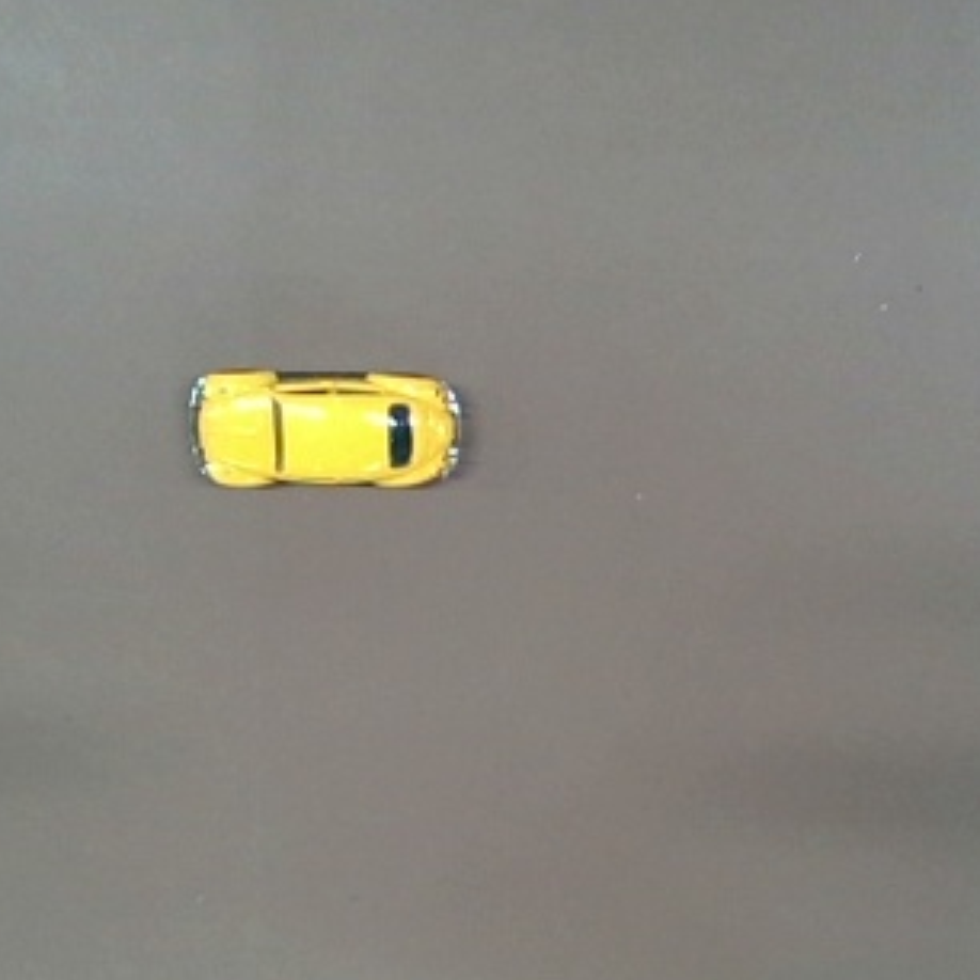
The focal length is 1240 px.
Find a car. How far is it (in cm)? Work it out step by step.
Position in the image: (267, 424)
Edges: (190, 427), (459, 427)
Apparent size = 459 − 190 = 269 px
Real size ≈ 11.1 cm
Depth = focal length × real size / apparent size = 1240 × 11.1 / 269 = 51.2 cm
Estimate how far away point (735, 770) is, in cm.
57.5
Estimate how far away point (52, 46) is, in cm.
48.8
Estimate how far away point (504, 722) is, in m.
0.57
